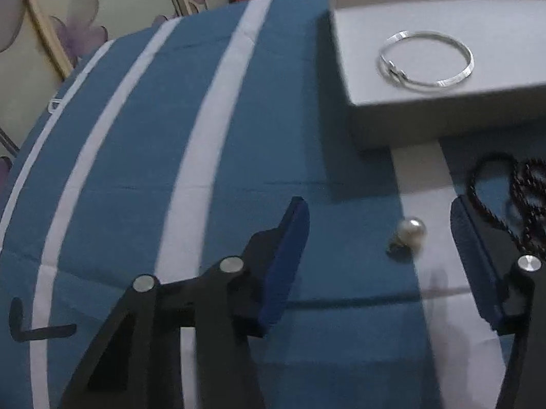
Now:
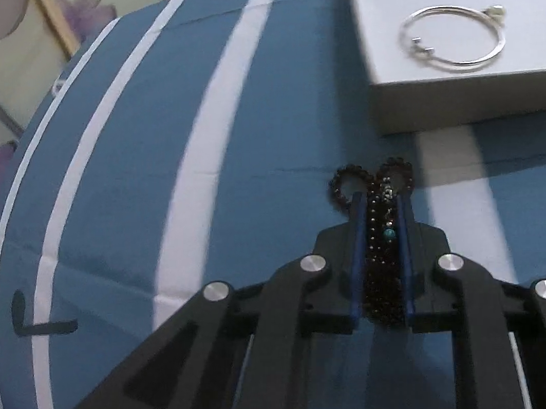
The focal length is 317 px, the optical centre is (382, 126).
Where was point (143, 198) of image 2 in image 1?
[141, 210]
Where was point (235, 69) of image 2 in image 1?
[226, 92]
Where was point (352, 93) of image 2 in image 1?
[333, 113]
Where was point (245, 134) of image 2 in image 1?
[236, 151]
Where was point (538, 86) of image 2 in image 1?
[502, 102]
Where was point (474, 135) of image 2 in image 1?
[445, 149]
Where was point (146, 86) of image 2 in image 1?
[142, 107]
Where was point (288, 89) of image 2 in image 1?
[275, 110]
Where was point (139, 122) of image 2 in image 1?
[136, 141]
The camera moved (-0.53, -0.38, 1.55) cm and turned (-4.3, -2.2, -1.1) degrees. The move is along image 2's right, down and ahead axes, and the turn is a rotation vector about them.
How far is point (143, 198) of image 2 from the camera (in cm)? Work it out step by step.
Same point in image 1: (141, 210)
Lens distortion: too large to triangulate
Estimated depth ≈ 13.5 cm
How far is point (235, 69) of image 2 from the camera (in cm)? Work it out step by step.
Same point in image 1: (226, 92)
Lens distortion: too large to triangulate
Estimated depth ≈ 19.9 cm
